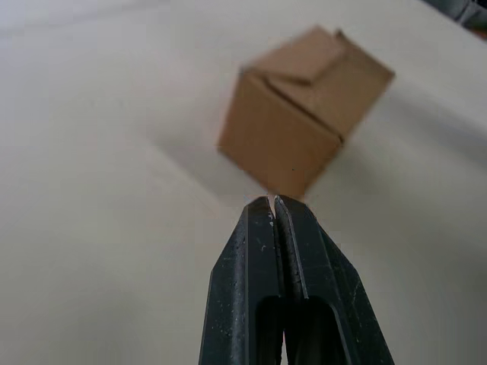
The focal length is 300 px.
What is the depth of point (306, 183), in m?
0.17
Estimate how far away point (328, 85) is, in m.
0.17
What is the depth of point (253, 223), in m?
0.07
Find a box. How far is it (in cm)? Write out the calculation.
Position in the image: (301, 98)
Endpoints: (247, 66), (344, 142)
Span in pixels = √((344 - 247)² + (142 - 66)²) = 123 px
Physical span ≈ 6.4 cm
Depth = focal length × physical span / span in pixels = 300 × 6.4 / 123 = 15.6 cm
